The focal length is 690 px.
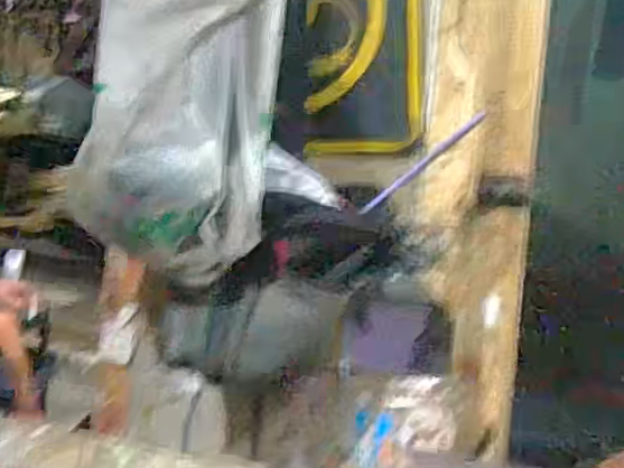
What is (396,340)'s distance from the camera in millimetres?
736

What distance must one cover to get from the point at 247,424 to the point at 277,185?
0.933 feet

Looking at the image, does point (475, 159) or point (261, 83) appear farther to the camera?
point (475, 159)

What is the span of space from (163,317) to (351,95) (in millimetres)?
291

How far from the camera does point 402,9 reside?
2.251 ft

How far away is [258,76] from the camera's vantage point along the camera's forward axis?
584mm

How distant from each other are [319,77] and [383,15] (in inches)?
3.55

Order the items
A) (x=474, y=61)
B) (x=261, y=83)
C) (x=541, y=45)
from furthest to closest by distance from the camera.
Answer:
(x=541, y=45), (x=474, y=61), (x=261, y=83)

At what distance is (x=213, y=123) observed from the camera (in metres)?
0.561

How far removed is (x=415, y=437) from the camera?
2.405 feet

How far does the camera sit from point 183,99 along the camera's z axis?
0.553 meters

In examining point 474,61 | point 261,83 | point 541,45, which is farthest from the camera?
point 541,45

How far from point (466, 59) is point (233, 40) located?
0.795 ft

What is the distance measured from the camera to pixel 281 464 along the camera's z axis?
743 mm

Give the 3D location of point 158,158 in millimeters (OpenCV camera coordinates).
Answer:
(-119, -59, 527)

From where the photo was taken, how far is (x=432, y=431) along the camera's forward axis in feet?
2.410

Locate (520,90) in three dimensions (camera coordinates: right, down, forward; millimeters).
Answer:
(222, -156, 753)

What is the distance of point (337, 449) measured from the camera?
0.744 meters

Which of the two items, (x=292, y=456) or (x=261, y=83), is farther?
(x=292, y=456)

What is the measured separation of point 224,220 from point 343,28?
264mm

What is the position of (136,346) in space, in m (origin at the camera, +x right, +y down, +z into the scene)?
(-0.203, 0.127, 0.805)

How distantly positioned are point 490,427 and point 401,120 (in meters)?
0.339

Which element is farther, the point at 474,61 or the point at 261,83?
the point at 474,61
